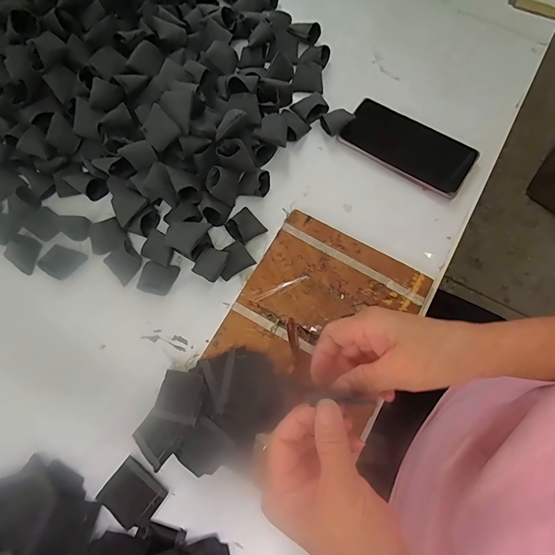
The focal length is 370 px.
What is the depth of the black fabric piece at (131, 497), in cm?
35.7
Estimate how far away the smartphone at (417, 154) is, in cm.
46.1
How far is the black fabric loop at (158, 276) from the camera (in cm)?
42.2
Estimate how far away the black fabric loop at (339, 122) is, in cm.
47.1
